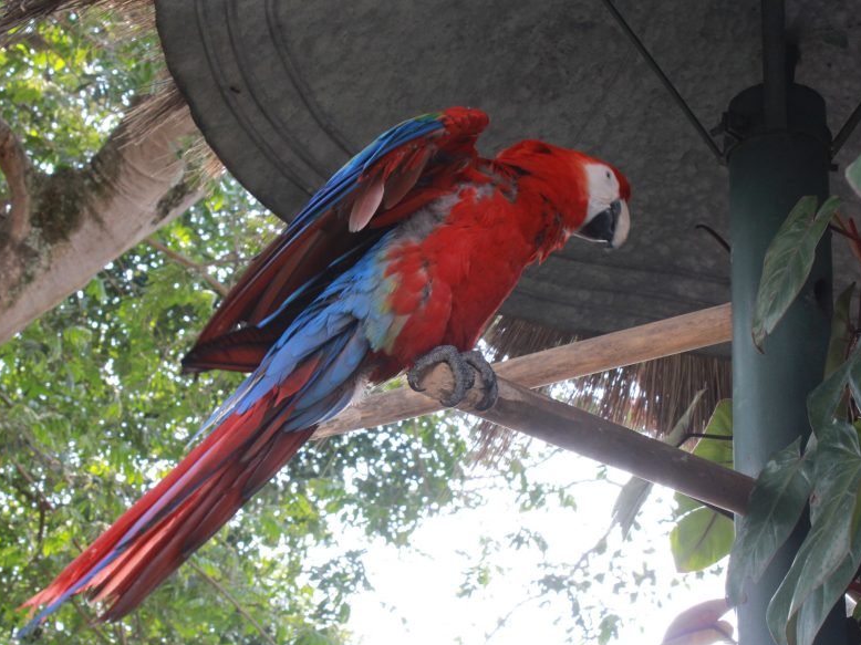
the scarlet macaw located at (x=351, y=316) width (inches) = 10
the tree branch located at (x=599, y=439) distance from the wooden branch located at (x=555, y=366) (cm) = 39
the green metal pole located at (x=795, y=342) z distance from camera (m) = 1.85
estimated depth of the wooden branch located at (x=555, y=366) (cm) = 214
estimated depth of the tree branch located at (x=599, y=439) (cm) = 176
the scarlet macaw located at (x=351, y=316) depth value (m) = 2.01
